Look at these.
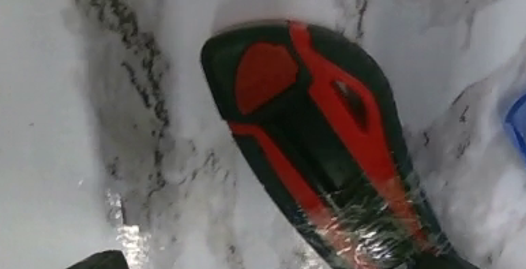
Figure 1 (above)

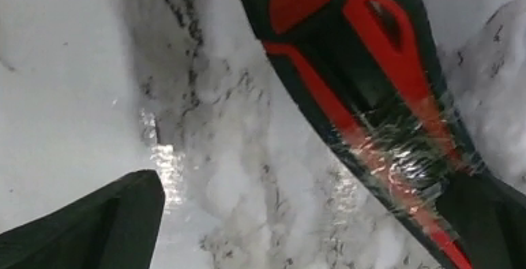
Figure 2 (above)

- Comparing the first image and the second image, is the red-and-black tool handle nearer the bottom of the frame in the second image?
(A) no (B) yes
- A
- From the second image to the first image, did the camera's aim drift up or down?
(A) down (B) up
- B
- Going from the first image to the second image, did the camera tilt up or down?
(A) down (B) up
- A
